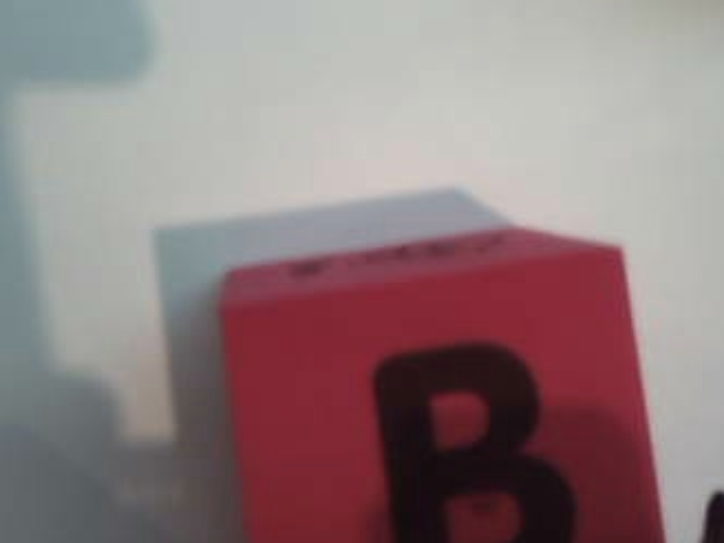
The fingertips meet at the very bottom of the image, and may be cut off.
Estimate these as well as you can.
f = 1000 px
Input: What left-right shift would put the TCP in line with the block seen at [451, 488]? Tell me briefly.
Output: 1.5cm to the right.
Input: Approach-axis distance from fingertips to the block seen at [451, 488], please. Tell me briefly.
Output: Close to 1.9cm.
